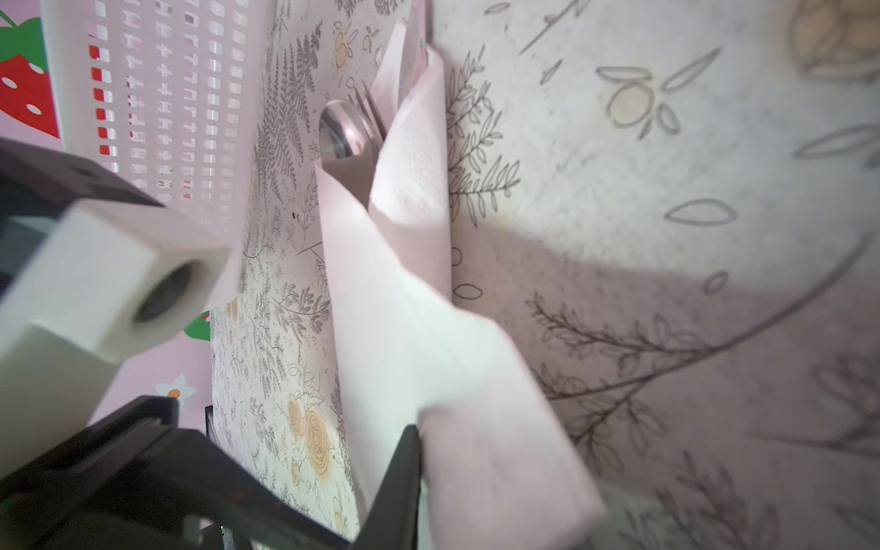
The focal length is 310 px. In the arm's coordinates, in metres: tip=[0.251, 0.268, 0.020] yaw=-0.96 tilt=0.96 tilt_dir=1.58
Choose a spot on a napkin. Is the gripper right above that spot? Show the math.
Napkin: pixel (481, 474)
Where the gripper would land: (431, 444)
Offset right in the image ≈ 0.020 m
Offset up in the image ≈ 0.001 m
Image right, in the arm's axes = (cos(yaw), sin(yaw)) = (cos(-0.96), sin(-0.96)) = (0.574, -0.819)
Image up, in the arm's axes = (-sin(yaw), cos(yaw)) = (0.819, 0.574)
Move = offset right × image right + offset up × image up = 0.020 × (0.574, -0.819) + 0.001 × (0.819, 0.574) = (0.012, -0.016) m
New position = tip + move = (0.251, 0.268) + (0.012, -0.016) = (0.263, 0.252) m
Length of the move = √(0.012² + (-0.016)²) = 0.02000 m
Lined up (within 0.02 m)? 0.02000 ≥ 0.02, so no
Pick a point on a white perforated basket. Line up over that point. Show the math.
White perforated basket: pixel (154, 65)
Where the gripper would land: (431, 444)
Offset right in the image ≈ -0.188 m
Offset up in the image ≈ 0.172 m
Image right, in the arm's axes = (cos(yaw), sin(yaw)) = (cos(-0.96), sin(-0.96)) = (0.574, -0.819)
Image up, in the arm's axes = (-sin(yaw), cos(yaw)) = (0.819, 0.574)
Move = offset right × image right + offset up × image up = -0.188 × (0.574, -0.819) + 0.172 × (0.819, 0.574) = (0.033, 0.253) m
New position = tip + move = (0.251, 0.268) + (0.033, 0.253) = (0.284, 0.521) m
Length of the move = √(0.033² + 0.253²) = 0.255 m
Lined up to begin with (within 0.02 m)? 0.255 ≥ 0.02, so no
